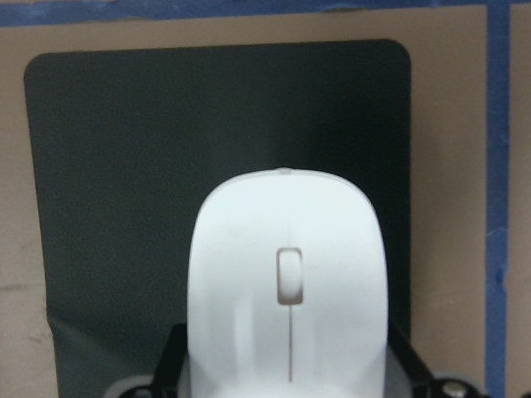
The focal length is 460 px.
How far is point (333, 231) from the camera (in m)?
0.130
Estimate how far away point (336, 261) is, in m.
0.130
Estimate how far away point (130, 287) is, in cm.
19.6
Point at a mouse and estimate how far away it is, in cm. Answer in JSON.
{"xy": [287, 269], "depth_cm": 13.1}
